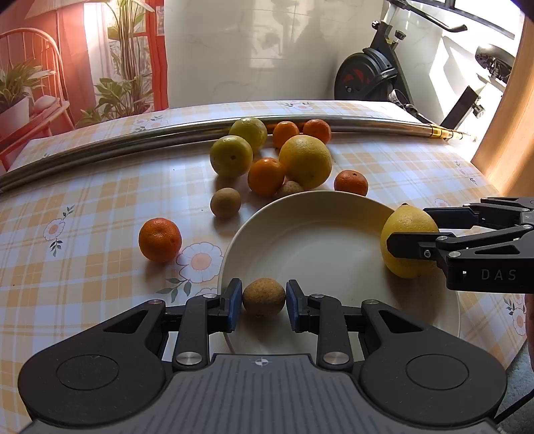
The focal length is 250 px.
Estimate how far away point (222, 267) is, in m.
0.166
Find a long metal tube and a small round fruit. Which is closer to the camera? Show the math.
Long metal tube: at (190, 133), depth ≈ 30.2 cm
Small round fruit: at (264, 297), depth ≈ 14.0 cm
Comparison: 14.0 < 30.2
Closer to the camera: small round fruit
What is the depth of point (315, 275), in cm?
19.5
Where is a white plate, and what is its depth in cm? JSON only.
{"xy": [317, 238], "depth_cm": 21.8}
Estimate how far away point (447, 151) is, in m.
0.403
